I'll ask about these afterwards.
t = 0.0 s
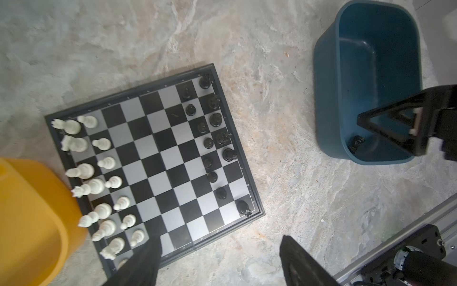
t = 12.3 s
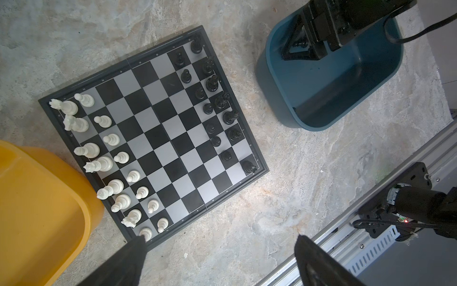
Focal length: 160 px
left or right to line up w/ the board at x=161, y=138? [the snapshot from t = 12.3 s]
Left.
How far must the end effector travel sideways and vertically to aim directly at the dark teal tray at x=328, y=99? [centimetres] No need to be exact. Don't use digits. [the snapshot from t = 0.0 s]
Nineteen centimetres right, four centimetres up.
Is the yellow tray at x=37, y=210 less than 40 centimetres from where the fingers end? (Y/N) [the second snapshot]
Y.
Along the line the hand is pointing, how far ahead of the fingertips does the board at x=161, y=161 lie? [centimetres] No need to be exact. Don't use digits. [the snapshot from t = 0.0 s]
Fifteen centimetres.
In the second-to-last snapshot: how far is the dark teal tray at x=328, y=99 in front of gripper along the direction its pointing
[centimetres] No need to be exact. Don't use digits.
Twenty-one centimetres.
